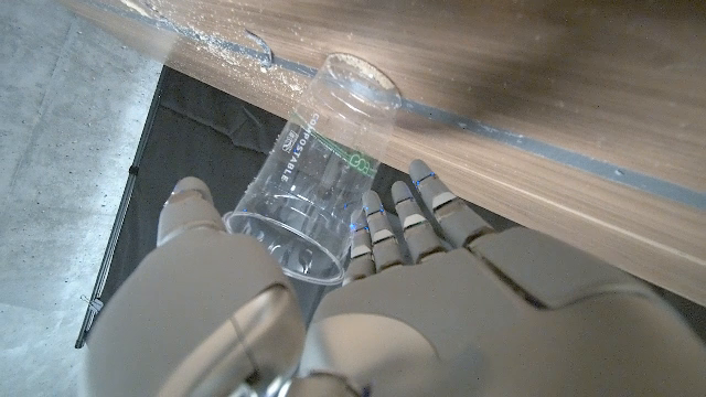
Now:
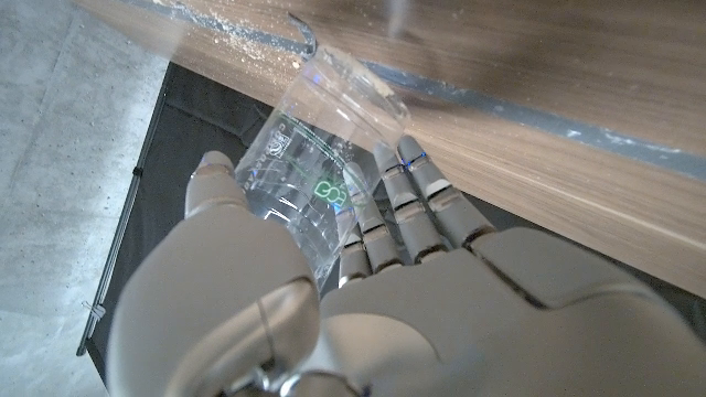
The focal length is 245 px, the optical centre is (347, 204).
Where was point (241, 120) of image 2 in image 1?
[230, 120]
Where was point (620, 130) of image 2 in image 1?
[483, 121]
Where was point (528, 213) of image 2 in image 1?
[480, 200]
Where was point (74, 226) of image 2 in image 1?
[72, 223]
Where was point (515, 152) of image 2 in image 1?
[440, 142]
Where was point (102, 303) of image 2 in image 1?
[99, 297]
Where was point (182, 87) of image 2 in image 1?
[175, 89]
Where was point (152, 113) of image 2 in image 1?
[147, 114]
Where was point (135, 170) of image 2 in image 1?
[130, 169]
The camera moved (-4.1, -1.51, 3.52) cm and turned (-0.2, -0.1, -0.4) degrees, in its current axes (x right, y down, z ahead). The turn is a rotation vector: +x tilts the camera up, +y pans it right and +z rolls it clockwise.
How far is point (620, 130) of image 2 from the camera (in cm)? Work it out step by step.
Same point in image 1: (483, 121)
Lens distortion: small
Corrected for the turn = (483, 121) rotated by (0.2, 0.1, 0.4) degrees = (484, 121)
Shift in x = 484 − 620 = -136 px
Pixels from centre = 484 − 347 = 137 px
Depth = (focal length × move right − pixels from centre × move ahead) / shift = (245 × (-4.1) − 137 × 3.52) / (-136) = (-1004.5 − 482.24) / (-136) = -1486.74 / (-136) = 10.9 cm
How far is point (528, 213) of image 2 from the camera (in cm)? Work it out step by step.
Same point in image 1: (480, 200)
Lens distortion: small
Corrected for the turn = (480, 200) rotated by (0.2, 0.1, 0.4) degrees = (481, 200)
Shift in x = 481 − 528 = -47 px
Pixels from centre = 481 − 347 = 134 px
Depth = (focal length × move right − pixels from centre × move ahead) / shift = (245 × (-4.1) − 134 × 3.52) / (-47) = (-1004.5 − 471.68) / (-47) = -1476.18 / (-47) = 31.4 cm
